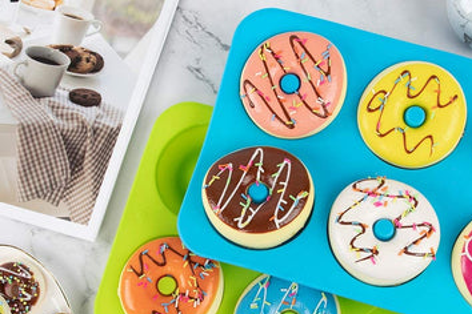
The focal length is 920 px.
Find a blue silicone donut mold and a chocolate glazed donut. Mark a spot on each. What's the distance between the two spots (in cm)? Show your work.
Blue silicone donut mold: pixel (434, 181), depth ≈ 62.0 cm
Chocolate glazed donut: pixel (258, 196), depth ≈ 58.6 cm
Difference in the image plane ≈ 11.7 cm
Depth difference = 62.0 − 58.6 = 3.4 cm
Distance = √(difference in the image plane² + depth difference²) = √(11.7² + 3.4²) = 12.2 cm
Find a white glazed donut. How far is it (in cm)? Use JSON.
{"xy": [383, 230], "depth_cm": 58.6}
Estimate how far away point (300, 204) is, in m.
0.590
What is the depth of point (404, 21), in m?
0.732
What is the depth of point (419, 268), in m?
0.594
